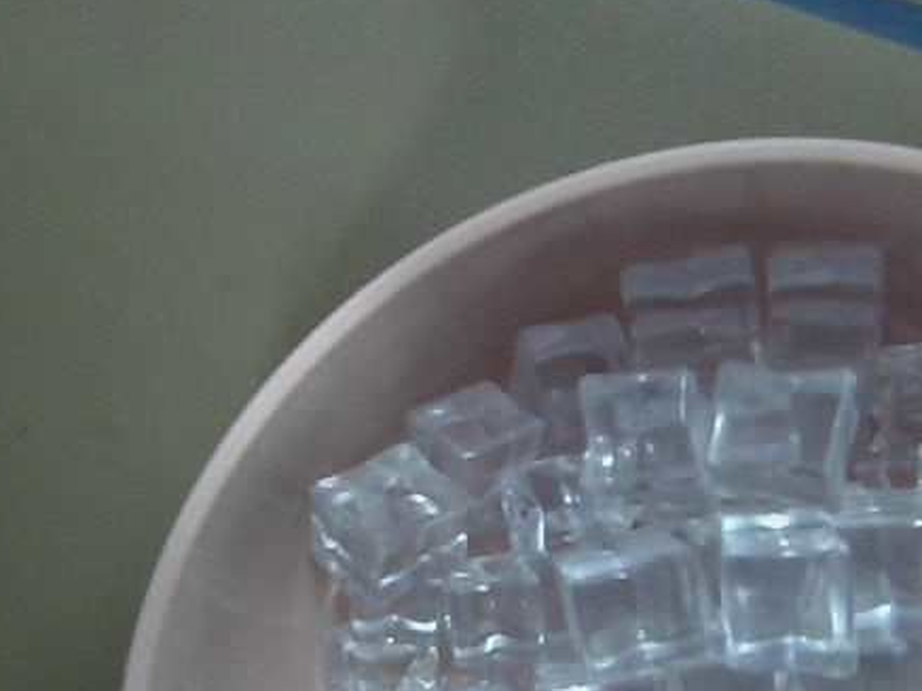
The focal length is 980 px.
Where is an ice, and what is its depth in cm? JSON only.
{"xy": [783, 427], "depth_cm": 17.9}
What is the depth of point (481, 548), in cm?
19.8
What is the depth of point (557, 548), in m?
0.189
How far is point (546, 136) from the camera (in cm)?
23.8
